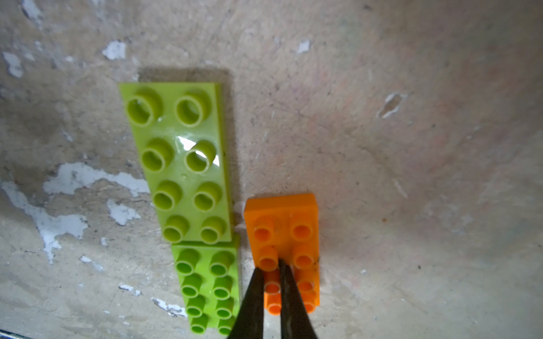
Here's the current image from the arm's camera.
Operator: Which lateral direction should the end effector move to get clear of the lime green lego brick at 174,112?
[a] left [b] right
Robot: [b] right
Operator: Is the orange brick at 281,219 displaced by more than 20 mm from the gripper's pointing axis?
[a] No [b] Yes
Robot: [b] Yes
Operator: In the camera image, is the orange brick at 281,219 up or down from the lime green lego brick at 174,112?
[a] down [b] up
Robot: [a] down
